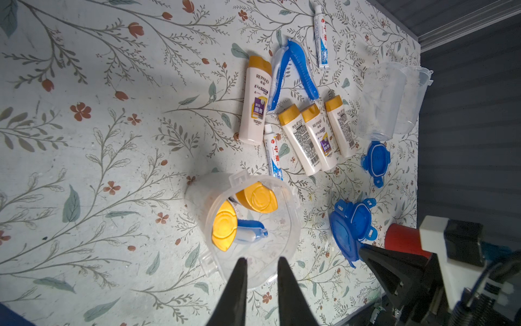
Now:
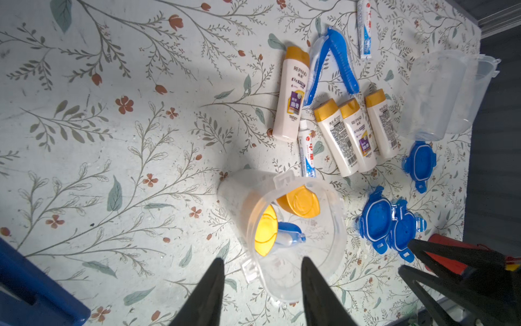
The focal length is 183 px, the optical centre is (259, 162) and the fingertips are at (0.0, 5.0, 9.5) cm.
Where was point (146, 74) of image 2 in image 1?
[104, 80]
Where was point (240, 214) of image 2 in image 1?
[202, 215]
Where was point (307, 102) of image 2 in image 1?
[270, 108]
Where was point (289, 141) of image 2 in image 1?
[255, 144]
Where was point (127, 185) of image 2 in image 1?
[86, 194]
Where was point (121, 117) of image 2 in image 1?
[77, 124]
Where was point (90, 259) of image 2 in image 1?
[43, 275]
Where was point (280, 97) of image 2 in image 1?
[245, 103]
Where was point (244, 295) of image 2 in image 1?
[216, 297]
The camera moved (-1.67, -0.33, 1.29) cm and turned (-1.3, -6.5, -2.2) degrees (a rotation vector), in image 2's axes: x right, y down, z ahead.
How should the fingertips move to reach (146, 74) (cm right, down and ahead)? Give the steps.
Same point in image 1: (104, 80)
Lens distortion: small
Without the rotation = (104, 80) rotated by (1.3, 6.5, 2.2) degrees = (138, 77)
Disparity in x = 138 - 146 = -8 px, too small to triangulate
Estimated depth ≈ 19.8 cm
Right of the camera ≈ -12.3 cm
Down from the camera ≈ -9.1 cm
From the fingertips = (right, down, depth) - fingertips = (-12.3, -9.1, 19.8) - (0.0, 5.0, 9.5) = (-12.3, -14.1, 10.3) cm
Between the fingers? no
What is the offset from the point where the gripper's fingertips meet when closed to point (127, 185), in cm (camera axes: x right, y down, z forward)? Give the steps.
Same point in image 1: (86, 194)
Lens distortion: small
Without the rotation = (86, 194) rotated by (1.3, 6.5, 2.2) degrees = (121, 181)
Disparity in x = 121 - 127 = -6 px, too small to triangulate
Estimated depth ≈ 19.6 cm
Right of the camera ≈ -14.2 cm
Down from the camera ≈ 2.2 cm
From the fingertips = (right, down, depth) - fingertips = (-14.2, 2.2, 19.6) - (0.0, 5.0, 9.5) = (-14.2, -2.8, 10.1) cm
Between the fingers? no
